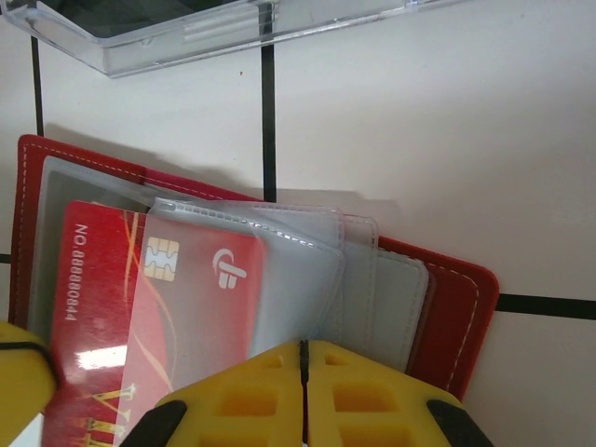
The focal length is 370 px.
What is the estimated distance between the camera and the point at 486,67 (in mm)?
78

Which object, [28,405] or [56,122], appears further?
[56,122]

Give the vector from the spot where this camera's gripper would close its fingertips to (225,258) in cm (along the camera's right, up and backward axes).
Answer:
(-2.0, 2.7, -0.1)

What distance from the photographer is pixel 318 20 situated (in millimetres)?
92

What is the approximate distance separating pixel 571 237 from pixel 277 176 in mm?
68

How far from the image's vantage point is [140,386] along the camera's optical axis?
0.100 m

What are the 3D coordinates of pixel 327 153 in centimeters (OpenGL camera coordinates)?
(0.8, 1.9, -9.4)

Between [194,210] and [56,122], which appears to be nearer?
[194,210]

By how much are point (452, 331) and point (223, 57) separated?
0.095 m

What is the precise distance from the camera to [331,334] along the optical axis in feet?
0.294

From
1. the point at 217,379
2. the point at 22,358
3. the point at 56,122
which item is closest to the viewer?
the point at 217,379

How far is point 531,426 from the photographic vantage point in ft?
0.261

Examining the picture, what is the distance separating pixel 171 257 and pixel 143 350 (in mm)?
27

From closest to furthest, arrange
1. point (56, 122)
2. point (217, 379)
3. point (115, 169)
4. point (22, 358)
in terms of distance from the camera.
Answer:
point (217, 379) → point (22, 358) → point (115, 169) → point (56, 122)

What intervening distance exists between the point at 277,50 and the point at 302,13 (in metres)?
0.011

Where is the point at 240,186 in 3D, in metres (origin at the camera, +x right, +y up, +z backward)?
(-0.016, 0.012, -0.105)

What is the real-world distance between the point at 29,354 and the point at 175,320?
0.040m

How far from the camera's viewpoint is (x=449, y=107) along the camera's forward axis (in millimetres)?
82

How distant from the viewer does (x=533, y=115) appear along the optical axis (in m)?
0.076

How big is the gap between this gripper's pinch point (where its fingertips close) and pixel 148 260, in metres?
0.048

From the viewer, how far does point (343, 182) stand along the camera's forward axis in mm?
93

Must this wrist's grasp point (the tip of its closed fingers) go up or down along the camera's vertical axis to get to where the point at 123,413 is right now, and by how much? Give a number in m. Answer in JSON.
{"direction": "down", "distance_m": 0.018}

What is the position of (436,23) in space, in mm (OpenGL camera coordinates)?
(31, 46, -82)

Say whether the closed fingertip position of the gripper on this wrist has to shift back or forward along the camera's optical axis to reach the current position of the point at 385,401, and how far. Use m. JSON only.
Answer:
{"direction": "back", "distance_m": 0.024}

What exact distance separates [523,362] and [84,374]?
11.1cm

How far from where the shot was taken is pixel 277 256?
0.091m

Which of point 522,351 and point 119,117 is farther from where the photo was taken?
point 119,117
